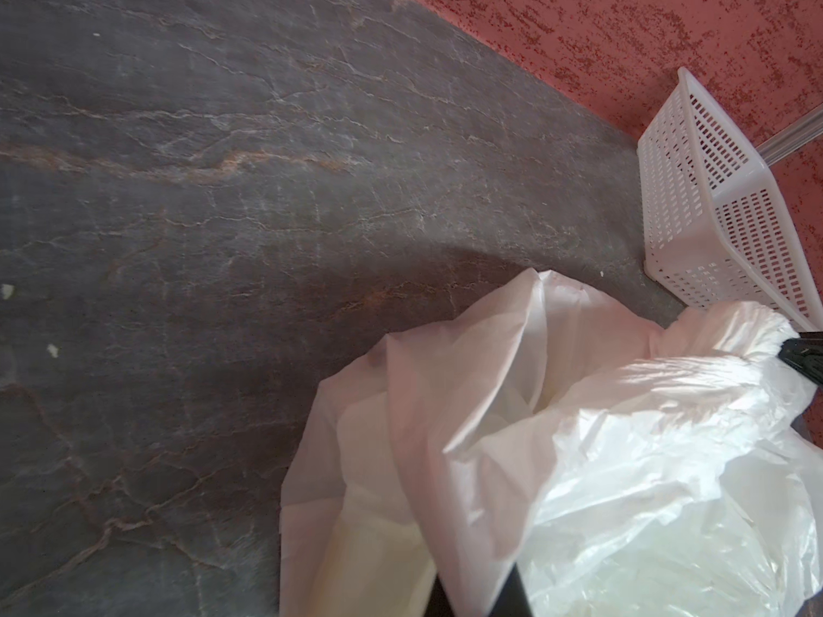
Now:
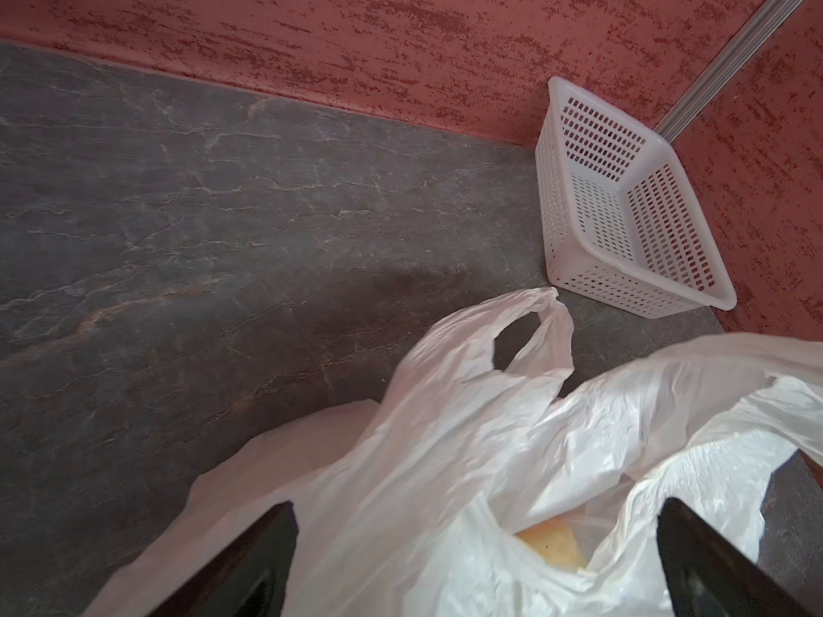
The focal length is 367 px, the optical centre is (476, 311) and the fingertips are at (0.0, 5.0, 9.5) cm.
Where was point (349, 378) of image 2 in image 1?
[471, 306]
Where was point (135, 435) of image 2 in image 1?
[270, 297]
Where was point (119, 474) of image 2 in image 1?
[252, 334]
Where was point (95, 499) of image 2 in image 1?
[227, 354]
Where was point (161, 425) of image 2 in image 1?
[296, 295]
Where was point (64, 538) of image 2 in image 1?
[195, 388]
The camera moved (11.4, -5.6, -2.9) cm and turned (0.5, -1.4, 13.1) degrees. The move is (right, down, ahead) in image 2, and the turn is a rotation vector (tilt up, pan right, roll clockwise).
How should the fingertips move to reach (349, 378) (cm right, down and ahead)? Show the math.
Match in image 1: (471, 306)
Lens distortion: small
With the camera's turn undone = (471, 306) rotated by (-0.5, 1.4, -13.1) degrees = (479, 309)
Disparity in x = 479 - 349 = 130 px
Pixels from centre = 479 - 476 = 3 px
Depth = (focal length * move right - pixels from centre * move ahead) / disparity = (367 * 11.4 - 3 * (-2.9)) / 130 = (4183.8 - (-8.7)) / 130 = 4192.5 / 130 = 32.2 cm
Right of the camera ~ -11.1 cm
Down from the camera ~ 5.5 cm
Offset = (right, down, depth) - fingertips = (-11.1, 5.5, 32.2) - (0.0, 5.0, 9.5) = (-11.1, 0.5, 22.7) cm
Between the fingers? no
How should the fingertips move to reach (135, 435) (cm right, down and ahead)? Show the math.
Match in image 1: (270, 297)
Lens distortion: small
With the camera's turn undone = (270, 297) rotated by (-0.5, 1.4, -13.1) degrees = (284, 346)
Disparity in x = 284 - 135 = 149 px
Pixels from centre = 284 - 476 = -192 px
Depth = (focal length * move right - pixels from centre * move ahead) / disparity = (367 * 11.4 - (-192) * (-2.9)) / 149 = (4183.8 - 556.8) / 149 = 3627 / 149 = 24.3 cm
Right of the camera ~ -22.7 cm
Down from the camera ~ 7.7 cm
Offset = (right, down, depth) - fingertips = (-22.7, 7.7, 24.3) - (0.0, 5.0, 9.5) = (-22.7, 2.7, 14.8) cm
Between the fingers? no
